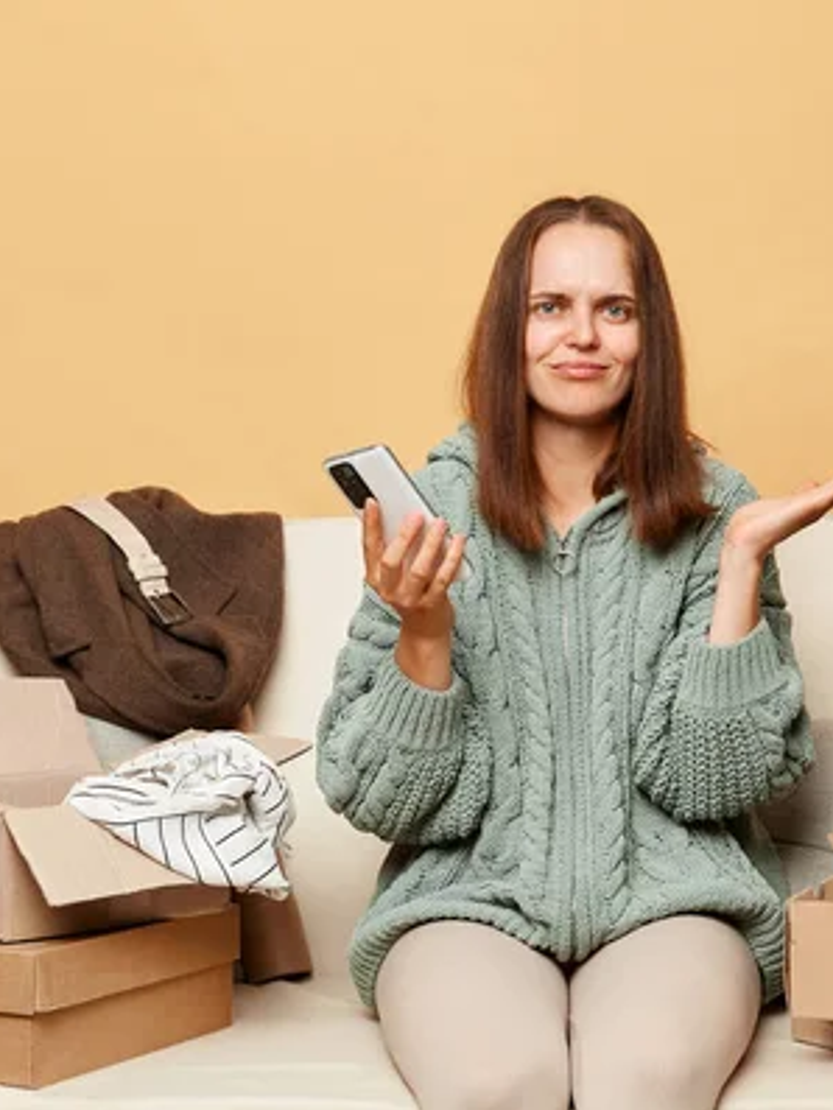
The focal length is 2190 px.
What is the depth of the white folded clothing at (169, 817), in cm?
203.5
